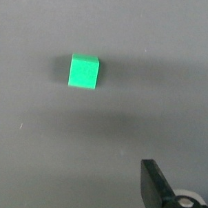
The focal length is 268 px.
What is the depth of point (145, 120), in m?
0.390
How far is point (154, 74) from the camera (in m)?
0.373
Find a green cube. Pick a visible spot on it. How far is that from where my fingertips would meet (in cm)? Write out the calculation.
Where the fingertips would meet: pixel (63, 178), depth ≈ 16.4 cm
Green cube: pixel (84, 71), depth ≈ 34.0 cm
Ahead = object depth - fingertip depth = 34.0 - 16.4 = 17.6 cm
Right of the fingertips ≈ 1.5 cm
Down from the fingertips ≈ -6.9 cm
Distance = √(ahead² + right² + down²) = √(17.6² + 1.5² + (-6.9)²) = 19.0 cm
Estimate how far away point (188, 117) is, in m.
0.390
